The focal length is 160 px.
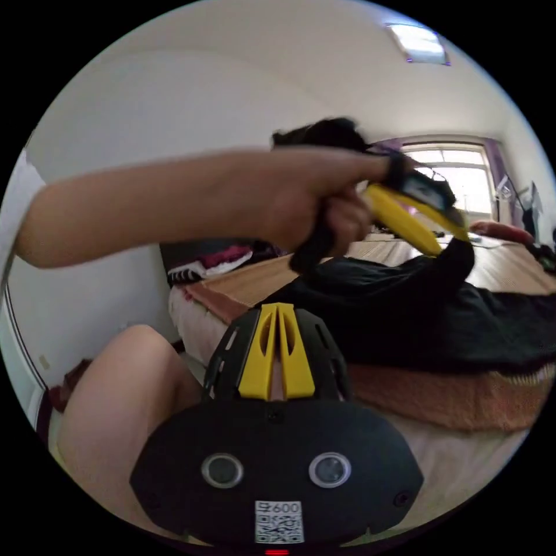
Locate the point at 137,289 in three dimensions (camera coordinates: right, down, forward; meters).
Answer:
(-1.120, 0.083, 1.027)

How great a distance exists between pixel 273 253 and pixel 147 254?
3.289 ft

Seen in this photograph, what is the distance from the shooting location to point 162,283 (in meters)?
1.16

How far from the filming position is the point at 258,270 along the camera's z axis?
0.81 m

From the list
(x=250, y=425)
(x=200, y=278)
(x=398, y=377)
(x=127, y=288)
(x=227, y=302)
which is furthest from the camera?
(x=127, y=288)

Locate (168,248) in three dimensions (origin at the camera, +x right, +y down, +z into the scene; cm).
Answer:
(-83.1, -23.2, 108.3)

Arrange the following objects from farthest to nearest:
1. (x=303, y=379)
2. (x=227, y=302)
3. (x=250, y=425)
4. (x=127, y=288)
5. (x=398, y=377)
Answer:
(x=127, y=288), (x=227, y=302), (x=398, y=377), (x=303, y=379), (x=250, y=425)

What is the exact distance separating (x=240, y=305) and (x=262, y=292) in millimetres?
112

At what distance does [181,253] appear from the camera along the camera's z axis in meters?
1.15

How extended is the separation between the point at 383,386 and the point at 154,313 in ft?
5.05

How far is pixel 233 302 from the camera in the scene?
42.9cm

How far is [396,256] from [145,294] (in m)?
1.70

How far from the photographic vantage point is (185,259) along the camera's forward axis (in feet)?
3.81

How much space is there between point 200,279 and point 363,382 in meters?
0.80

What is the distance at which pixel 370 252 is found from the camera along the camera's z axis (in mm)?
828

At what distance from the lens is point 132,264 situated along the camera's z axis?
3.209 feet

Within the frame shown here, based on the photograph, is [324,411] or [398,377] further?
[398,377]

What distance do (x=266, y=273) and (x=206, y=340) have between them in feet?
1.34

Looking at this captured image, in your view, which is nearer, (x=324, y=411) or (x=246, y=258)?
(x=324, y=411)

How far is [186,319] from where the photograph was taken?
21.06 inches

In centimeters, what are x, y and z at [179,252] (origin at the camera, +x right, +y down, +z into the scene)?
(-76.3, -20.3, 114.2)

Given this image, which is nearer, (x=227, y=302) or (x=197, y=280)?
(x=227, y=302)

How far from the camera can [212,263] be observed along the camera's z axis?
79.1 centimetres
